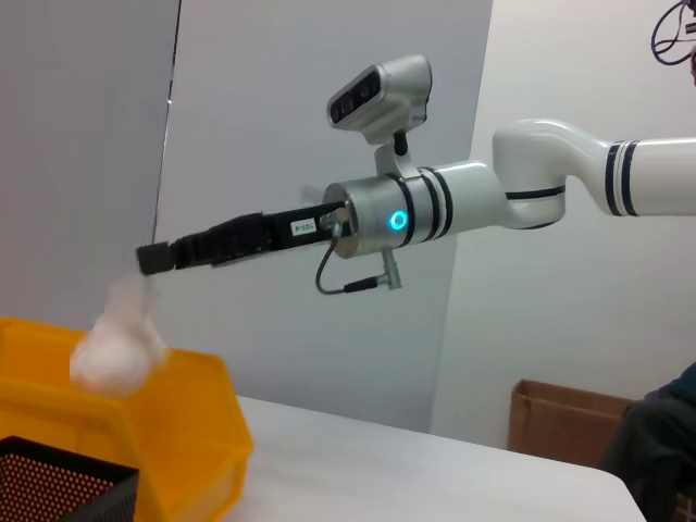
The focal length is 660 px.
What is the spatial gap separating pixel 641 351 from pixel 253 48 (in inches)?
106.04

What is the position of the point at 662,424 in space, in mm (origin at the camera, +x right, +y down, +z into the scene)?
(934, 467, 1942)

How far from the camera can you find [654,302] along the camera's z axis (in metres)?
3.00

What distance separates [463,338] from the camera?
3.03 meters

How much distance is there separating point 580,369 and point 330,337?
2.44m

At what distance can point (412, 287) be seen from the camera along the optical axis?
88.5cm

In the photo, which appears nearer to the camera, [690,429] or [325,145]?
[325,145]

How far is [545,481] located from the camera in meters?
0.69

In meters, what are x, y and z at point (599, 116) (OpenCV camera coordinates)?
(1.044, -0.595, 2.695)

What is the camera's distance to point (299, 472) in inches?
24.16

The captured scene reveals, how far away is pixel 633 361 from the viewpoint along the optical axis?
301.9 cm

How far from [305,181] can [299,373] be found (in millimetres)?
257

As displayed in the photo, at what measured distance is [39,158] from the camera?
0.63 m

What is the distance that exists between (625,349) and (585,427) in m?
0.41

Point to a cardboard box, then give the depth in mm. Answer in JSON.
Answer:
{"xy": [564, 413], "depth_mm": 3083}

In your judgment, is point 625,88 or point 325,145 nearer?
point 325,145

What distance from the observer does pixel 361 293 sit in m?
0.88

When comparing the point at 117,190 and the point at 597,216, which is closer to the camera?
the point at 117,190
